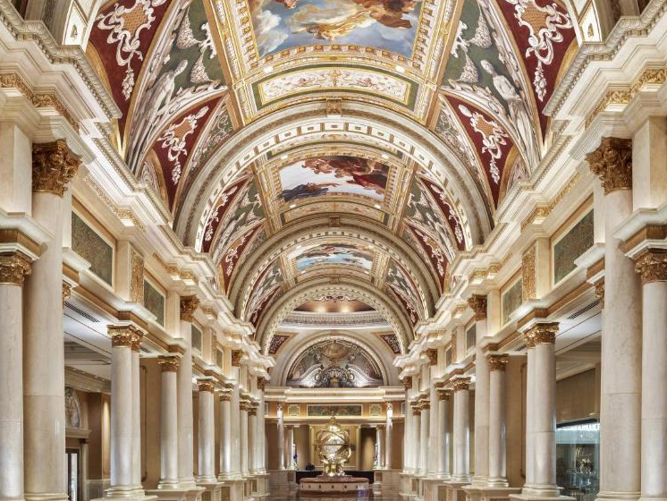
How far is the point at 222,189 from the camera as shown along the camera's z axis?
1969cm

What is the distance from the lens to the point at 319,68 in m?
17.1

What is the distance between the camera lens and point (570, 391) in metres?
23.8

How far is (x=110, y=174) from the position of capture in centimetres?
1240

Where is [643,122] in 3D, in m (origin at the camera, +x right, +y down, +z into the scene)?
(3.24, -1.34, 8.94)

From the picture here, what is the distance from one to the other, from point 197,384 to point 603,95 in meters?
14.9

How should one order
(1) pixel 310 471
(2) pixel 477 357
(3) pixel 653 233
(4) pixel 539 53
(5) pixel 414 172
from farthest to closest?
(1) pixel 310 471
(5) pixel 414 172
(2) pixel 477 357
(4) pixel 539 53
(3) pixel 653 233

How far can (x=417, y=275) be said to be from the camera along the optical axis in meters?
27.3

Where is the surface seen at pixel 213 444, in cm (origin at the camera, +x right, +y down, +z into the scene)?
(-304, 489, 2125)

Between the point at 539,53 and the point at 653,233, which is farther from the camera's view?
the point at 539,53

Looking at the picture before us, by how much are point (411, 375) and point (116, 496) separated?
2251cm

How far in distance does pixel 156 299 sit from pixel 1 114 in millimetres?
7954

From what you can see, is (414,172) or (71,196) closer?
(71,196)

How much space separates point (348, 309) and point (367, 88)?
29084mm

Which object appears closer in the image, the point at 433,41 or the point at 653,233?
the point at 653,233

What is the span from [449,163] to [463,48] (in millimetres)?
4283

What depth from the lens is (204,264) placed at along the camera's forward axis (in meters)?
18.3

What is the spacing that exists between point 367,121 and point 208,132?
384 centimetres

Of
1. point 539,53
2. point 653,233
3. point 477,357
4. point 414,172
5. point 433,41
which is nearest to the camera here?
point 653,233

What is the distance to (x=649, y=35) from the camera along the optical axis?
859cm

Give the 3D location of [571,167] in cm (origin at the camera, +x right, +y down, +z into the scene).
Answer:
(332, -115, 1188)

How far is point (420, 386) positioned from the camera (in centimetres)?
3195

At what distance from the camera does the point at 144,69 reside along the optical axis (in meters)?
13.0
